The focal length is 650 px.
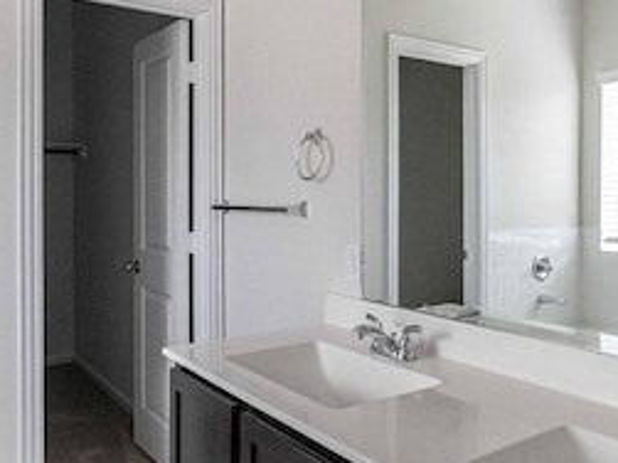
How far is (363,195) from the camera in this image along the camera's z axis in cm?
216

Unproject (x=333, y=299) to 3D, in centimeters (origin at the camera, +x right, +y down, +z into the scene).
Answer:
(10, 23, 230)

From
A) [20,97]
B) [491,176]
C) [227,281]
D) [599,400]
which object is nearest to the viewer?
[599,400]

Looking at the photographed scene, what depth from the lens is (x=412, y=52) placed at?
1.97 m

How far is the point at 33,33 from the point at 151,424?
193 centimetres

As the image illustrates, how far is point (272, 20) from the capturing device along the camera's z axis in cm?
259

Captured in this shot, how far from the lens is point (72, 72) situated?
202 inches

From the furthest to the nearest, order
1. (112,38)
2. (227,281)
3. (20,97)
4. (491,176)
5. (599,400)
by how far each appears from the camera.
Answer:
(112,38) > (227,281) > (20,97) > (491,176) > (599,400)

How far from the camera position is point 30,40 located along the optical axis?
251cm

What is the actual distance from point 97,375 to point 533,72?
405 centimetres

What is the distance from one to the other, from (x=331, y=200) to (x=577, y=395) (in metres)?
1.12

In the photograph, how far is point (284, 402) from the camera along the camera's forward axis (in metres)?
1.48

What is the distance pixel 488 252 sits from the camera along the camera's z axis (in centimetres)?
176

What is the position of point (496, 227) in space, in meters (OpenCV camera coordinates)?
(0.51, -0.01, 1.73)

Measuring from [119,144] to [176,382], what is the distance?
274cm

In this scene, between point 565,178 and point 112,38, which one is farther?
point 112,38

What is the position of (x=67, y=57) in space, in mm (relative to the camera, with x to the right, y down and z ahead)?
(-1812, -1341, 5118)

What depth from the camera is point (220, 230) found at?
9.72 ft

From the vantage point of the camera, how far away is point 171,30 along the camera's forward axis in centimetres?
309

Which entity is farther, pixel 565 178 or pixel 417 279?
pixel 417 279

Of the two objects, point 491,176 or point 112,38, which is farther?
point 112,38

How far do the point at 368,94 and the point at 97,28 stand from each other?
321 centimetres

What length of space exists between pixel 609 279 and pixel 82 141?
4.35 meters
